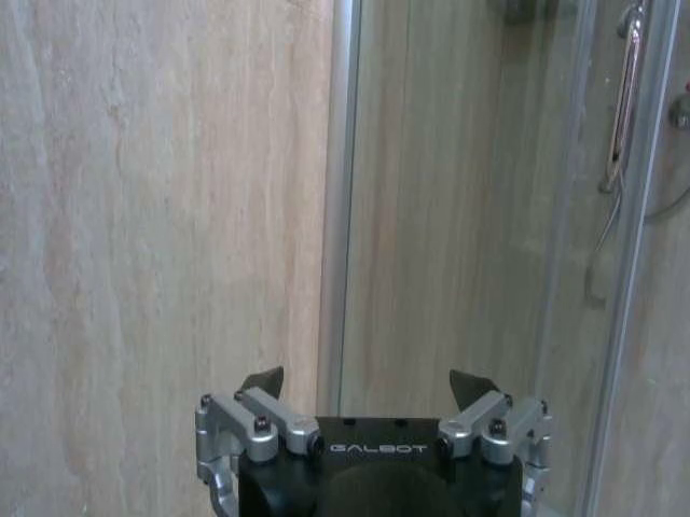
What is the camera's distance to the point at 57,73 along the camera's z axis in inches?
13.64

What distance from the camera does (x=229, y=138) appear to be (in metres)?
0.49

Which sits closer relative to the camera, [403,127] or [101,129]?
[101,129]

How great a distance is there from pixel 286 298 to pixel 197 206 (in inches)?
7.67

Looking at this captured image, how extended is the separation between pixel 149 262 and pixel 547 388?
1.717 ft

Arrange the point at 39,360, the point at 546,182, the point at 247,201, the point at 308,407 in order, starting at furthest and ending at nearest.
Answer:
1. the point at 308,407
2. the point at 247,201
3. the point at 546,182
4. the point at 39,360

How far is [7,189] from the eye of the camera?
13.08 inches

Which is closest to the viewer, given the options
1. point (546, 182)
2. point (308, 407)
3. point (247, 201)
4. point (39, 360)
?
point (39, 360)

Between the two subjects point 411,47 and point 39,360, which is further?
point 411,47

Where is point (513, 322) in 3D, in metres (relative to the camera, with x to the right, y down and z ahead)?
(0.225, 0.061, 0.480)

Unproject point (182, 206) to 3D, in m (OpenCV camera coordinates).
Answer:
(-0.216, -0.056, 0.454)

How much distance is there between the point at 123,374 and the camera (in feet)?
1.41

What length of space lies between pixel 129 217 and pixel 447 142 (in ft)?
1.41

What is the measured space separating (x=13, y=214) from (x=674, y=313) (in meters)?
1.34

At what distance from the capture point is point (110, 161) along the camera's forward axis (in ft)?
1.27

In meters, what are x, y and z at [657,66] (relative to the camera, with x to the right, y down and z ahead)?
(0.340, -0.164, 0.386)

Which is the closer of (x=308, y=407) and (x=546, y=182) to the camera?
(x=546, y=182)

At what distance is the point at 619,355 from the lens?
0.42 metres

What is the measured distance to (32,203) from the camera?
34.6 centimetres

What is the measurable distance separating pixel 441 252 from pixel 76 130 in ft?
1.54

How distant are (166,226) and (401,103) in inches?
14.63

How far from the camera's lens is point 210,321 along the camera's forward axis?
505 mm

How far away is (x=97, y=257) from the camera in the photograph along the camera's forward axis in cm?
39.3
